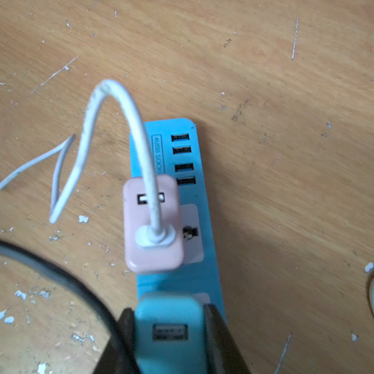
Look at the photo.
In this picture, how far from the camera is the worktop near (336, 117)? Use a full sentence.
The range from the camera to the worktop near (336, 117) is 227 millimetres.
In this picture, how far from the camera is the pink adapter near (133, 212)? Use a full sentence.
The range from the camera to the pink adapter near (133, 212) is 101 millimetres.
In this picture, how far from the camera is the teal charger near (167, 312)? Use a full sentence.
The range from the camera to the teal charger near (167, 312) is 79 millimetres.
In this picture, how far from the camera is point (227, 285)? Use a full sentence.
The range from the camera to point (227, 285) is 172 millimetres.
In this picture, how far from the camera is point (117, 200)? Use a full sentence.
The range from the camera to point (117, 200) is 185 millimetres.
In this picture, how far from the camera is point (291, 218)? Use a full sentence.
The range from the camera to point (291, 218) is 193 millimetres.
